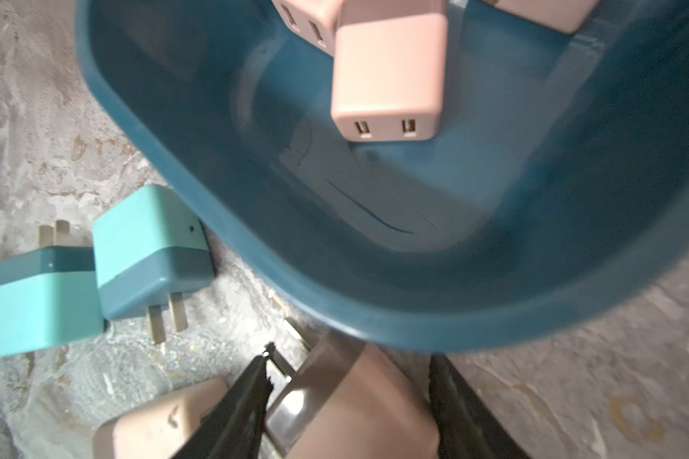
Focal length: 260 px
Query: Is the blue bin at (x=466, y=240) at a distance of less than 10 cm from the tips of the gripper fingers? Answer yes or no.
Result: Yes
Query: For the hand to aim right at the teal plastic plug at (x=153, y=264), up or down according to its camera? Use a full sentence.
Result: To face the teal plastic plug at (x=153, y=264) head-on, the arm should shift in its camera frame up.
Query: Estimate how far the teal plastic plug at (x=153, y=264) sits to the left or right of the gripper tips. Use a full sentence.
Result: I need to move sideways to line up with the teal plastic plug at (x=153, y=264), and the move is 8.2 cm left.
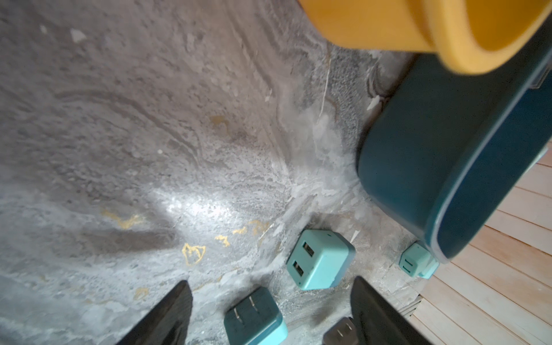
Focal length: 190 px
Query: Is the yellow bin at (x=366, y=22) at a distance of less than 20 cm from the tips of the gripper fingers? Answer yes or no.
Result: Yes
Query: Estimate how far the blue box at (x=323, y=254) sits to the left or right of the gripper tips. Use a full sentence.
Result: I need to move sideways to line up with the blue box at (x=323, y=254), and the move is 3.8 cm right.
